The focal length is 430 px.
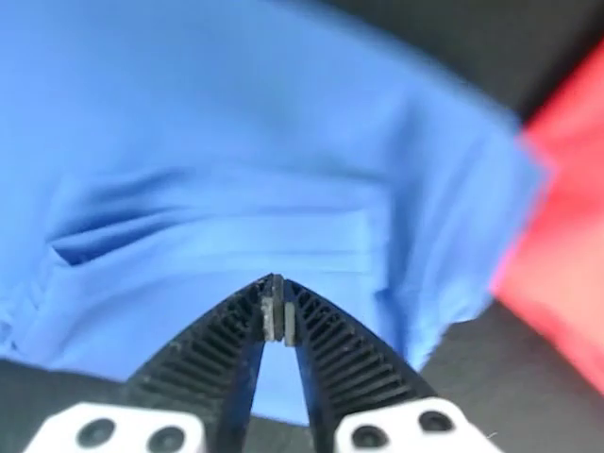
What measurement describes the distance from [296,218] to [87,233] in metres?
0.08

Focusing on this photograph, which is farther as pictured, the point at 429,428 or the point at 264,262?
the point at 264,262

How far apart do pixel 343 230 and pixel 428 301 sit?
0.137 ft

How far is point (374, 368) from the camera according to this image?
9.2 cm

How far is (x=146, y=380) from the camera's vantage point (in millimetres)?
86

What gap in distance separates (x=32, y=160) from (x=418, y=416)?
147 millimetres

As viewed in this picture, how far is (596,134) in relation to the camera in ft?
0.47

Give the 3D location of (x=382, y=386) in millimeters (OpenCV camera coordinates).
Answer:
(17, 34, 88)

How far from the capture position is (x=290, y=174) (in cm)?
15.3

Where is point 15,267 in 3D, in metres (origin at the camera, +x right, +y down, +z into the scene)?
(-0.106, 0.017, 0.161)

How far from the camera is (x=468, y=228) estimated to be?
0.511 feet

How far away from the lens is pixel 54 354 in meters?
0.17

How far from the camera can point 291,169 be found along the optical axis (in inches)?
5.99

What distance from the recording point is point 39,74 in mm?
143

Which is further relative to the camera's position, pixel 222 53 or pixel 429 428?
pixel 222 53

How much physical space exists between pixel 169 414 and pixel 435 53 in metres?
0.13

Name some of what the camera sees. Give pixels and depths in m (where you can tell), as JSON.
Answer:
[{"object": "red shirt", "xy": [567, 237]}, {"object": "blue shirt", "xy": [237, 142], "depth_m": 0.151}]
